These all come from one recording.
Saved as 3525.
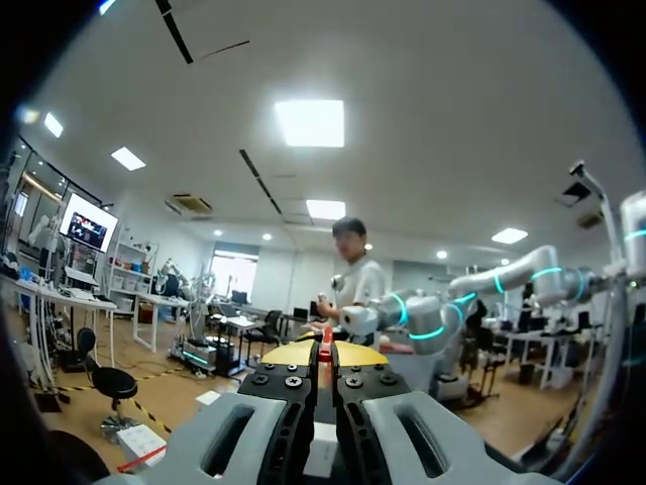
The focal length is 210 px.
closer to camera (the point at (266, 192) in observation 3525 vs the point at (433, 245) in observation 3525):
The point at (266, 192) in observation 3525.
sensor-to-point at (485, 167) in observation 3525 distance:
5.9 ft.
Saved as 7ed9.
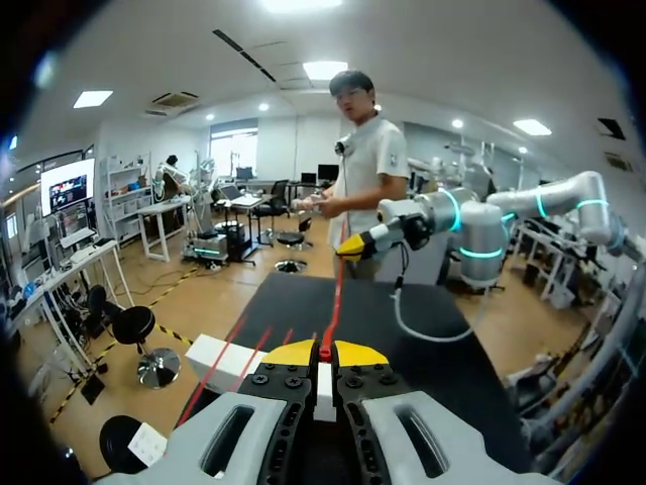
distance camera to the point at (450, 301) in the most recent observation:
2.1 ft.
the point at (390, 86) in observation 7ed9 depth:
8.5 ft.
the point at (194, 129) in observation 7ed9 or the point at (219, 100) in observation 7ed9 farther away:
The point at (194, 129) in observation 7ed9.
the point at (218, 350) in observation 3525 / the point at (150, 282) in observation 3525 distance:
9.5 ft.
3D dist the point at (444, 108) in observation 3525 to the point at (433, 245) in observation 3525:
11.1 ft.
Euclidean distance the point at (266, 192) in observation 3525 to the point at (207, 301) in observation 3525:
6.1 ft.
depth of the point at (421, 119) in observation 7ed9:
12.6 ft.
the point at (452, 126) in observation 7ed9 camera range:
12.3 ft.
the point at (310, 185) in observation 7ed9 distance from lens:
13.4 ft.
